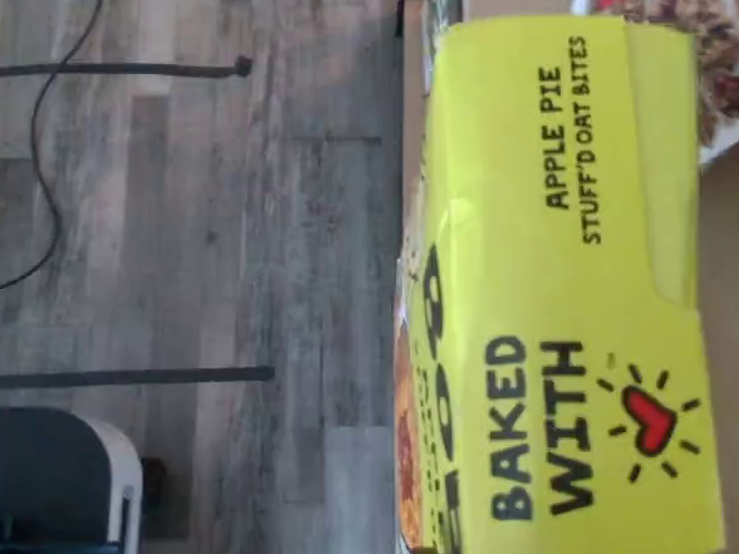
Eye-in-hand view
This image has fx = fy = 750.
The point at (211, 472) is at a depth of 1.000 meters.
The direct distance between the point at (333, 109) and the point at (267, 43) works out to 0.154 meters.
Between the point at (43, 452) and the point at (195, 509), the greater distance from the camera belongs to the point at (195, 509).
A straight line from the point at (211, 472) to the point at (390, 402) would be 0.254 meters long.
